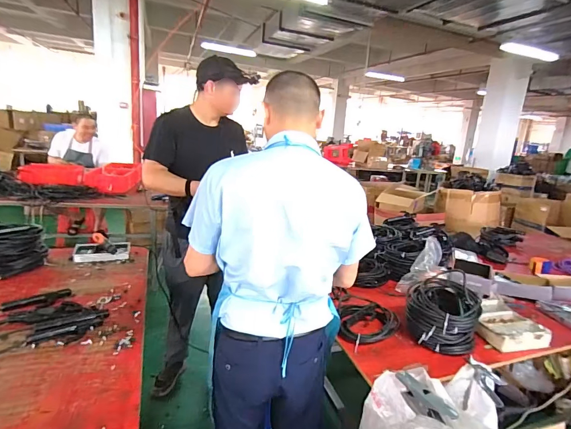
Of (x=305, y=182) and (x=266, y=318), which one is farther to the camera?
(x=266, y=318)

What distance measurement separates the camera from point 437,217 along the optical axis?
2526 millimetres

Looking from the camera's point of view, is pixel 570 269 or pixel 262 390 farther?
pixel 570 269

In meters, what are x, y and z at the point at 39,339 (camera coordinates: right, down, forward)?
(-0.717, 0.366, 1.083)

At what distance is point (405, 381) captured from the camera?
98.7 centimetres

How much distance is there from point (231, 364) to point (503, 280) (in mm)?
1384

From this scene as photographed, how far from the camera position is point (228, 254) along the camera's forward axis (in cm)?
90.9

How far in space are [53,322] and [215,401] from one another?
55.8cm

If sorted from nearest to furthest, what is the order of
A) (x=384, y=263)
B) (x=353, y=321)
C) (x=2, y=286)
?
(x=353, y=321) → (x=2, y=286) → (x=384, y=263)

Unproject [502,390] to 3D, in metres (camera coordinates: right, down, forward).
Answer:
(1.231, 0.997, 1.897)

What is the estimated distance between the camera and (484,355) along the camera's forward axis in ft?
3.559

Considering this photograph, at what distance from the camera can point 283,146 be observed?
86.2cm

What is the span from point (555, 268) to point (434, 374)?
4.490 feet

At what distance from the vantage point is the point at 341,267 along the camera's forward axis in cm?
100.0

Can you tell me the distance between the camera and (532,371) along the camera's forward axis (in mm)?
2051

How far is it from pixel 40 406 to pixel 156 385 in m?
1.134

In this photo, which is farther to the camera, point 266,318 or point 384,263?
point 384,263

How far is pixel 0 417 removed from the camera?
84.1 centimetres

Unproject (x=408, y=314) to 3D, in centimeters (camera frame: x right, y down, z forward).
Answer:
(44.2, 35.7, 122.5)

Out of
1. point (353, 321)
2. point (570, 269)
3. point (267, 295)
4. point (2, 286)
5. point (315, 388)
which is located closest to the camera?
point (267, 295)

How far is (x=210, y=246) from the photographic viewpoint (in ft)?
3.051

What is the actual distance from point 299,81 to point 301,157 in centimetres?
19.2

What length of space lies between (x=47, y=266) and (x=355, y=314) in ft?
4.214
